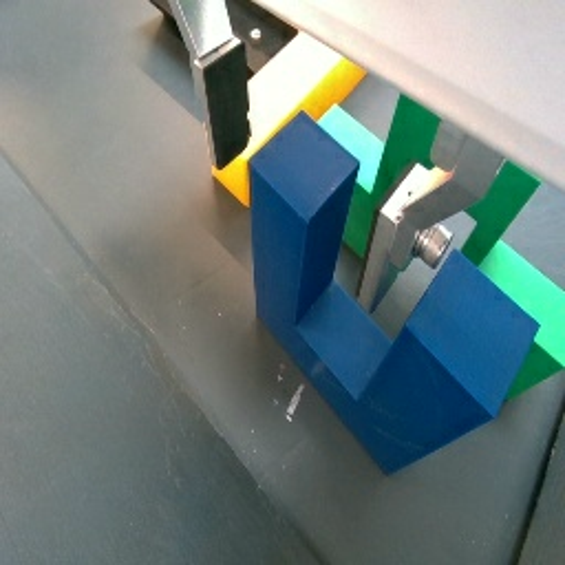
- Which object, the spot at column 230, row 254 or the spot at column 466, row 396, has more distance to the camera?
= spot at column 230, row 254
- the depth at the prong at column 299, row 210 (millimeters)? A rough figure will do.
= 119
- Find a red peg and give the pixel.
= Not in frame
